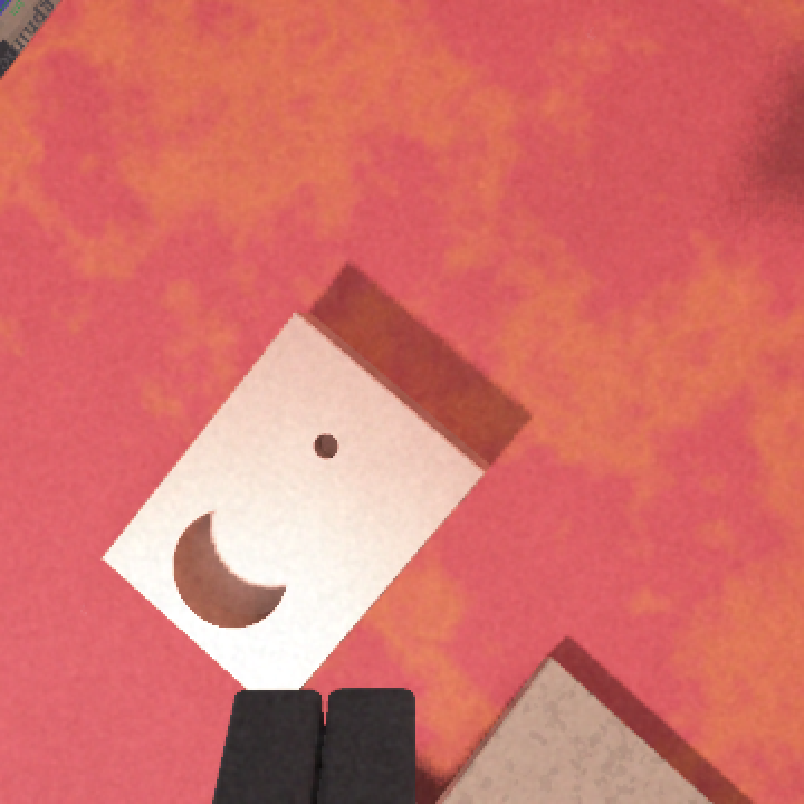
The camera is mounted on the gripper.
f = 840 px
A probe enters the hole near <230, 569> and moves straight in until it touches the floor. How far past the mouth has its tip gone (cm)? 1 cm
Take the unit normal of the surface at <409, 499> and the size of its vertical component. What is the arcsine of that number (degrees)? 90°
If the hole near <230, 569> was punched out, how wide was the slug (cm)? 3 cm
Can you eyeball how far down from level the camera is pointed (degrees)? 80°
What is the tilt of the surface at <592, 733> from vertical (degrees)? 62°
